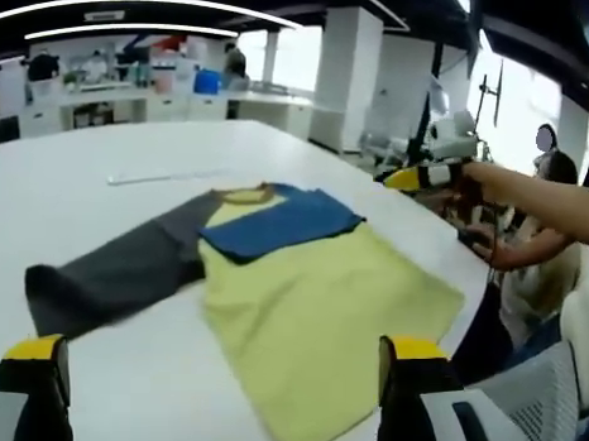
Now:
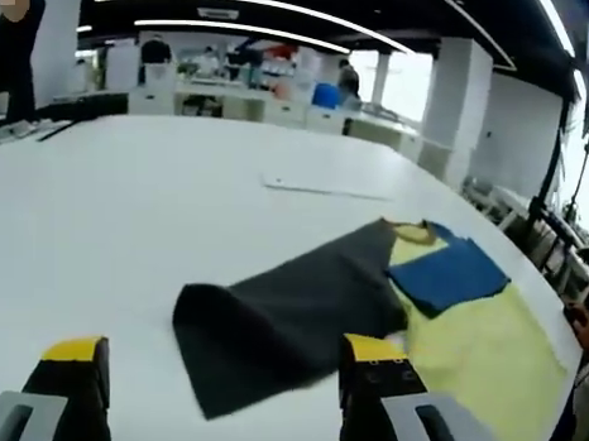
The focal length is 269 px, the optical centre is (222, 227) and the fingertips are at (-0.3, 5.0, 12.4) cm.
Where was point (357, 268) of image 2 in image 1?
[167, 234]
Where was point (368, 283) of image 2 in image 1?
[172, 244]
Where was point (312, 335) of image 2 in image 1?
[112, 287]
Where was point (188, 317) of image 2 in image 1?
[34, 291]
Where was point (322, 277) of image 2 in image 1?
[137, 246]
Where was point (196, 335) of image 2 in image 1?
[45, 304]
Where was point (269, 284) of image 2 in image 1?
[90, 258]
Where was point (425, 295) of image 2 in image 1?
[238, 246]
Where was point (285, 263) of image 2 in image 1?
[111, 240]
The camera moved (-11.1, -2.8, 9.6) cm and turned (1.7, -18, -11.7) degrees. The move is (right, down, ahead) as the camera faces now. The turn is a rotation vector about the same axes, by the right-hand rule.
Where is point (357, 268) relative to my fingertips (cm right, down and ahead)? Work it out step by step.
In image 1: (167, 234)
Lens distortion: too large to triangulate
Estimated depth ~ 27.5 cm
Right of the camera ~ 15.3 cm
Down from the camera ~ 4.6 cm
From the fingertips = (right, down, depth) - fingertips = (15.3, 4.6, 27.5) - (-0.3, 5.0, 12.4) = (15.6, -0.4, 15.1) cm
Between the fingers? no
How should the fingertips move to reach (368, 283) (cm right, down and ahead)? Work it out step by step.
In image 1: (172, 244)
Lens distortion: too large to triangulate
Estimated depth ~ 25.2 cm
Right of the camera ~ 15.6 cm
Down from the camera ~ 6.0 cm
From the fingertips = (right, down, depth) - fingertips = (15.6, 6.0, 25.2) - (-0.3, 5.0, 12.4) = (15.9, 1.0, 12.8) cm
Between the fingers? no
